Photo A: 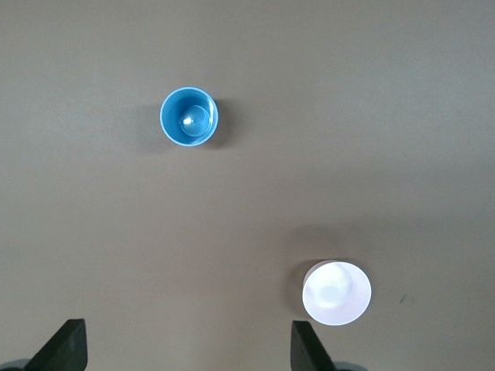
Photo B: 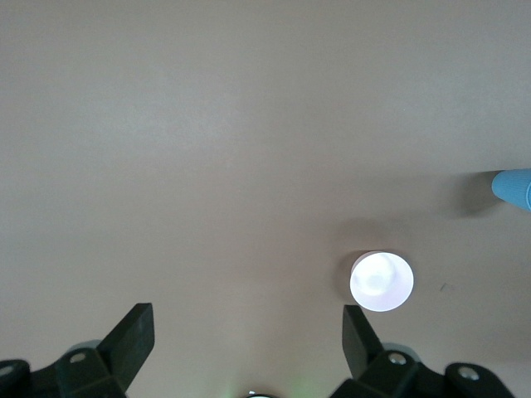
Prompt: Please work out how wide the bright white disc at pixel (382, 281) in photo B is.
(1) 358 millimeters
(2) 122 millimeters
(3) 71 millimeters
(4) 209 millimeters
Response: (2) 122 millimeters

